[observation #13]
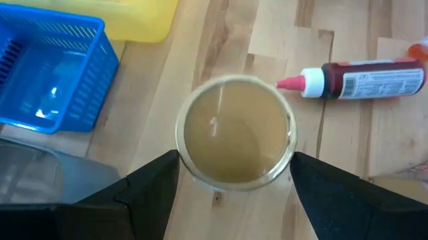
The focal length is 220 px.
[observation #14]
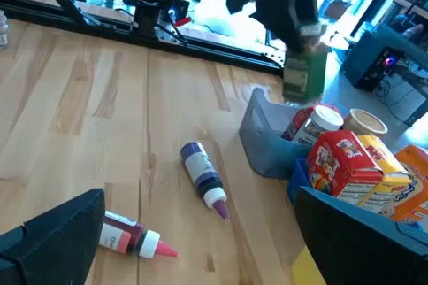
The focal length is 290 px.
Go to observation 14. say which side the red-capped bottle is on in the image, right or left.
left

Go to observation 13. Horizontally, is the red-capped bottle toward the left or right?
right

